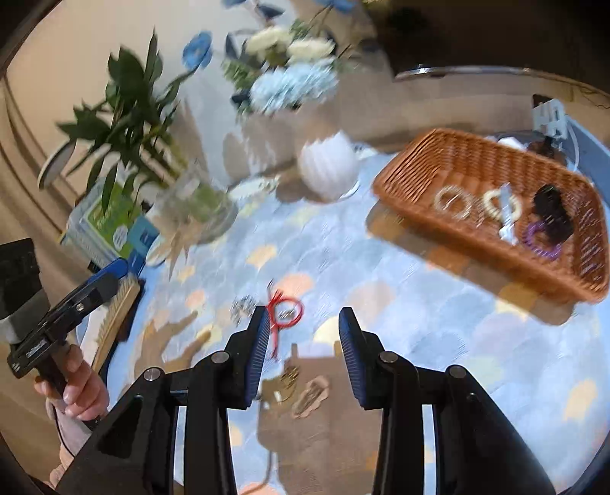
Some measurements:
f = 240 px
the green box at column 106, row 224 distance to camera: 482mm.
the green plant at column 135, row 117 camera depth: 251mm.
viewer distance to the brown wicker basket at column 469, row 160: 260mm.
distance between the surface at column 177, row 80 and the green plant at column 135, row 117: 90mm.
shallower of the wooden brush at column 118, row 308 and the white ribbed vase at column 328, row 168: The white ribbed vase.
